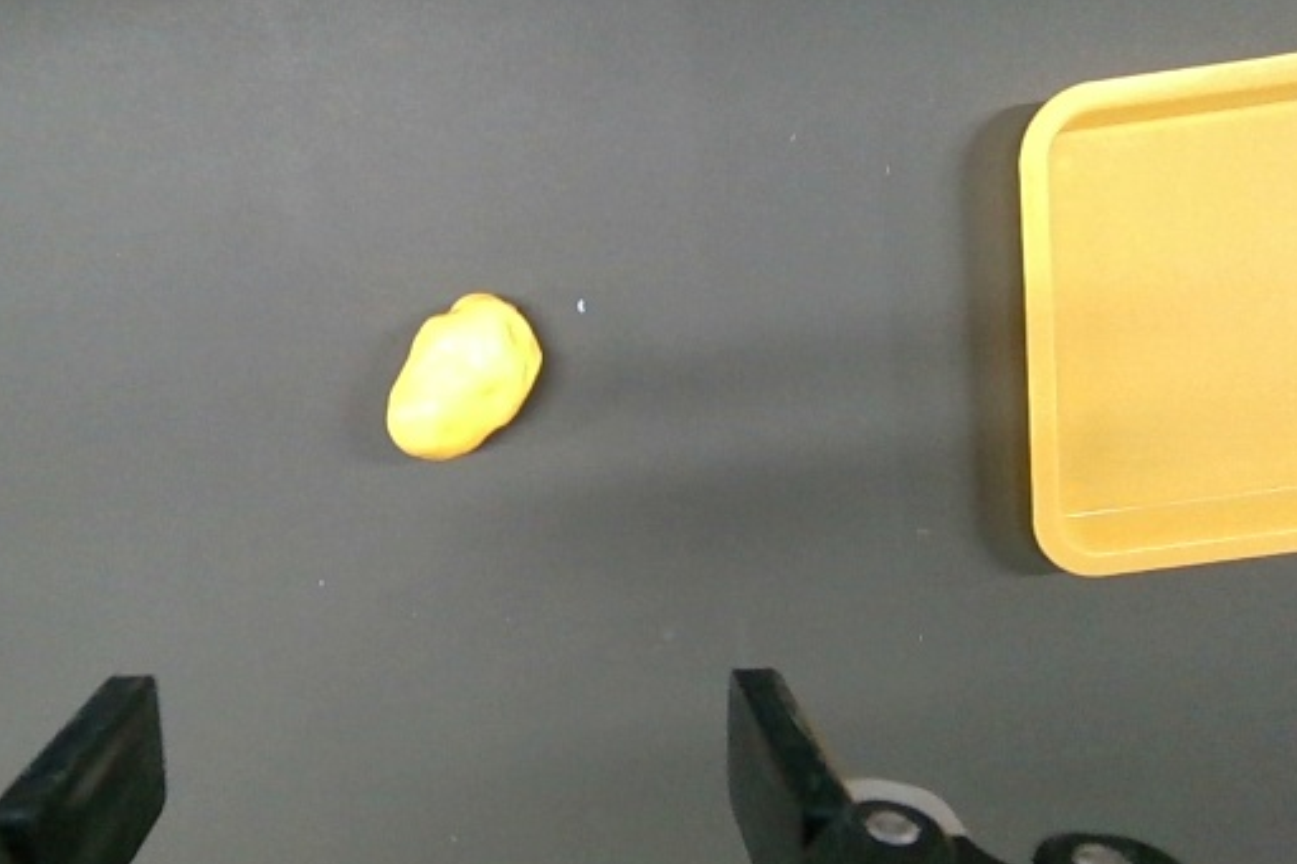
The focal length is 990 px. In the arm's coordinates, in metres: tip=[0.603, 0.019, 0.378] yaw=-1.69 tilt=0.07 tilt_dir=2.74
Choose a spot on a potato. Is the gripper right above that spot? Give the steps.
Potato: at (459, 381)
Spot straight below the gripper: (503, 382)
Gap right in the image ≈ -0.022 m
Gap up in the image ≈ 0.001 m
Image right, in the arm's axes = (cos(yaw), sin(yaw)) = (cos(-1.69), sin(-1.69)) = (-0.119, -0.993)
Image up, in the arm's axes = (-sin(yaw), cos(yaw)) = (0.993, -0.119)
Move = gap right × image right + gap up × image up = -0.022 × (-0.119, -0.993) + 0.001 × (0.993, -0.119) = (0.004, 0.022) m
Target = tip + move = (0.603, 0.019) + (0.004, 0.022) = (0.607, 0.041) m
Length of the move = √(0.004² + 0.022²) = 0.022 m
Lined up (within 0.02 m)? 0.022 ≥ 0.02, so no
